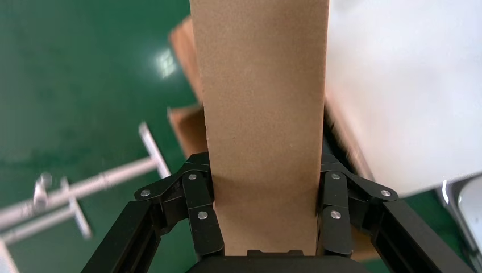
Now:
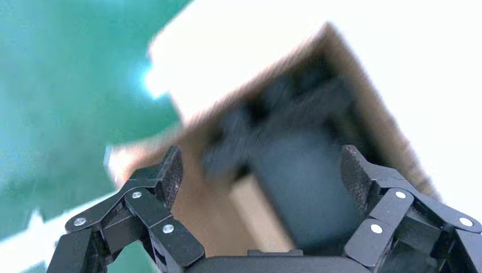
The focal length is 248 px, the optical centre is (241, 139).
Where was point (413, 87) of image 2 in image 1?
[363, 69]
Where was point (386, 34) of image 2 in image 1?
[347, 33]
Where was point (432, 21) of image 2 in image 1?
[376, 25]
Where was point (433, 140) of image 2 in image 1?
[375, 105]
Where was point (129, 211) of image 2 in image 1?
on the gripper
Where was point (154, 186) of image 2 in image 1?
on the gripper
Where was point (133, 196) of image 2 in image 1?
on the gripper
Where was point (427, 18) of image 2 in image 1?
[373, 23]
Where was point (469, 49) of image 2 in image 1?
[397, 45]
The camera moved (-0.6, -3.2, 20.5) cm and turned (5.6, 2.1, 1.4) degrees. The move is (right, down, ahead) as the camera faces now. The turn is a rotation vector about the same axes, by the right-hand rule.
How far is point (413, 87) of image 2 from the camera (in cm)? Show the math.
Same point in image 1: (363, 69)
Lens distortion: small
Without the rotation = (363, 69) rotated by (-5.6, -2.1, -1.4) degrees = (348, 93)
Shift in x = 348 - 413 = -65 px
Pixels from centre = 348 - 241 = 107 px
Depth = (focal length × move right - pixels from centre × move ahead) / shift = (248 × (-0.6) - 107 × 20.5) / (-65) = (-148.8 - 2193.5) / (-65) = -2342.3 / (-65) = 36.0 cm
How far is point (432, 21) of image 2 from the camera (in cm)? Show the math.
Same point in image 1: (376, 25)
Lens distortion: small
Without the rotation = (376, 25) rotated by (-5.6, -2.1, -1.4) degrees = (357, 52)
Shift in x = 357 - 432 = -75 px
Pixels from centre = 357 - 241 = 116 px
Depth = (focal length × move right - pixels from centre × move ahead) / shift = (248 × (-0.6) - 116 × 20.5) / (-75) = (-148.8 - 2378) / (-75) = -2526.8 / (-75) = 33.7 cm
